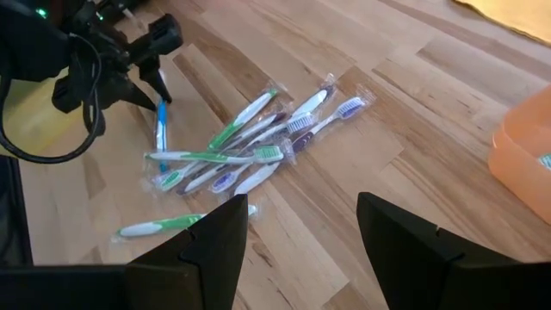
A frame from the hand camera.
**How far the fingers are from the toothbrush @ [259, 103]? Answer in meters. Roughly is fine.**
0.26

